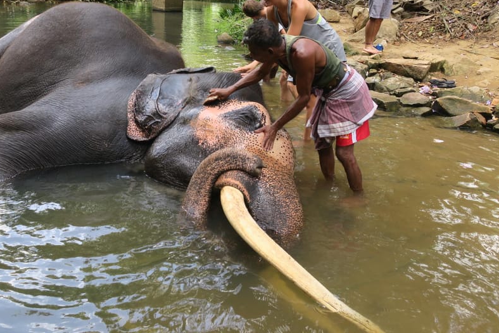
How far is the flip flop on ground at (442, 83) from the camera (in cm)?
636.7
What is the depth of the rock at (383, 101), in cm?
586.5
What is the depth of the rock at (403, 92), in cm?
609.8
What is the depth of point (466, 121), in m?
5.164
